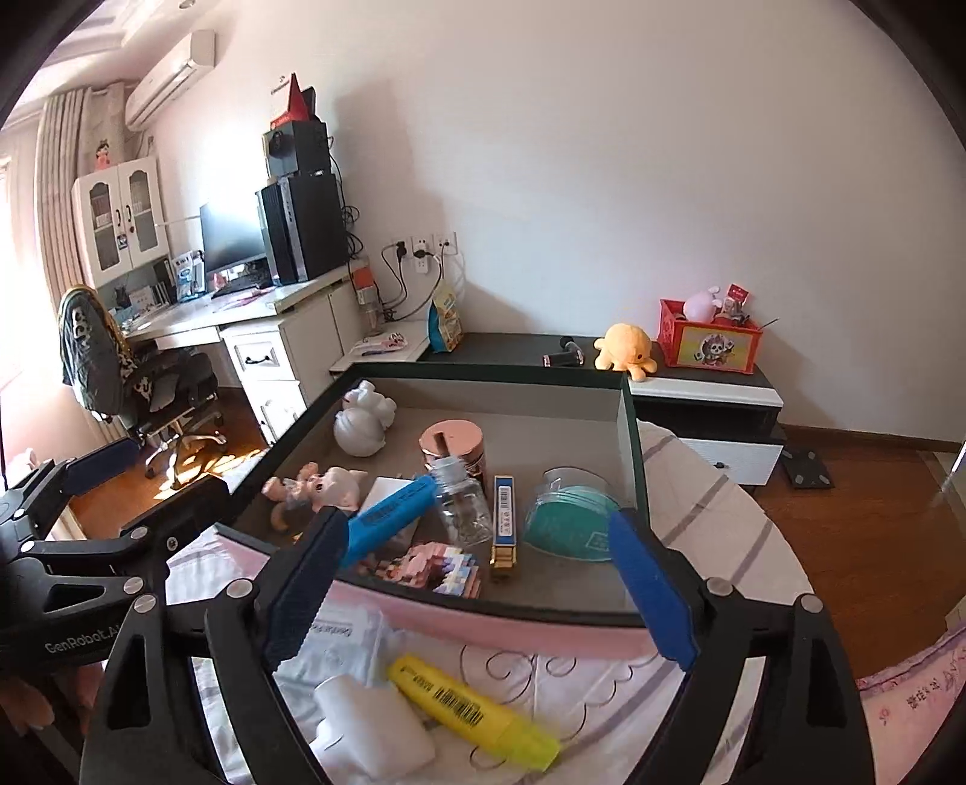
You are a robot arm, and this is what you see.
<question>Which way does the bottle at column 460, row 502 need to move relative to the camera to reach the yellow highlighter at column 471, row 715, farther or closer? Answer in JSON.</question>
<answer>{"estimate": "closer"}</answer>
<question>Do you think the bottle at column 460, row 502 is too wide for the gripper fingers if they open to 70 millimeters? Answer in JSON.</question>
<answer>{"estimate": false}</answer>
